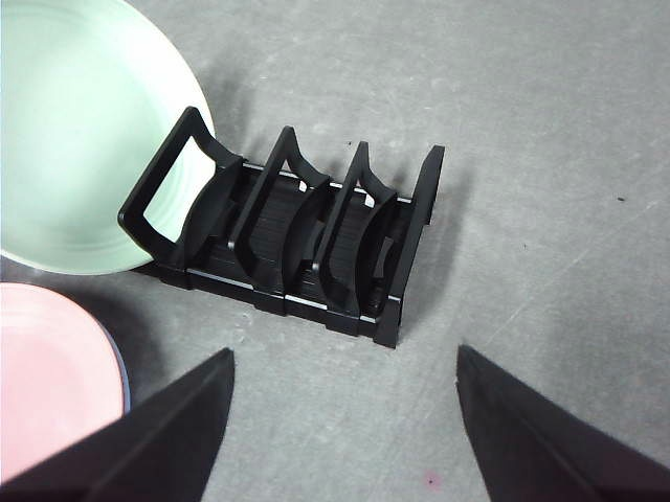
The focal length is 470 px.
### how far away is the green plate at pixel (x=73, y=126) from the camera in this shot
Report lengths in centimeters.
33.5 centimeters

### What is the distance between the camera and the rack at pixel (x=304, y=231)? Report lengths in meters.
0.357 meters

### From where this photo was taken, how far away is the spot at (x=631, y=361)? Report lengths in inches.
12.3 inches

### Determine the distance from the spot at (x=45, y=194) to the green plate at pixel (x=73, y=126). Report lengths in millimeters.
54 millimeters

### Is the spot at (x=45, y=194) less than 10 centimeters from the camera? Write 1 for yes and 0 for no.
0

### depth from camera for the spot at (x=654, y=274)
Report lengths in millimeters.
341 millimeters

